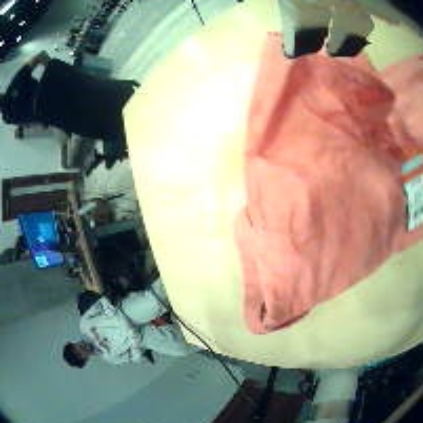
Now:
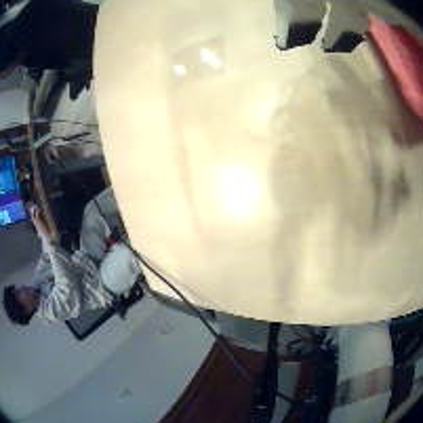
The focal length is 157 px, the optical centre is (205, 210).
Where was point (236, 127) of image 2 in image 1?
[235, 267]
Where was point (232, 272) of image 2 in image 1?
[239, 335]
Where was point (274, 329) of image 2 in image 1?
[271, 369]
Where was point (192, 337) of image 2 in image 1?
[219, 381]
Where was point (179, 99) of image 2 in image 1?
[203, 244]
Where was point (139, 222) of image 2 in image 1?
[180, 300]
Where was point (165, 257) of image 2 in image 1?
[198, 323]
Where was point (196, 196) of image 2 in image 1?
[216, 295]
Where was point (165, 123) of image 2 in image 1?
[195, 253]
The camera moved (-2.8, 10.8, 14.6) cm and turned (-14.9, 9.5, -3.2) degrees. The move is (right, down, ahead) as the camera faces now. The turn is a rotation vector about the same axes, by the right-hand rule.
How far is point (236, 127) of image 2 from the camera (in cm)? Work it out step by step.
In image 1: (235, 267)
Lens distortion: too large to triangulate
Depth ≈ 13.6 cm
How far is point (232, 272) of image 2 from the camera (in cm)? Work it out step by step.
In image 1: (239, 335)
Lens distortion: too large to triangulate
Depth ≈ 19.9 cm
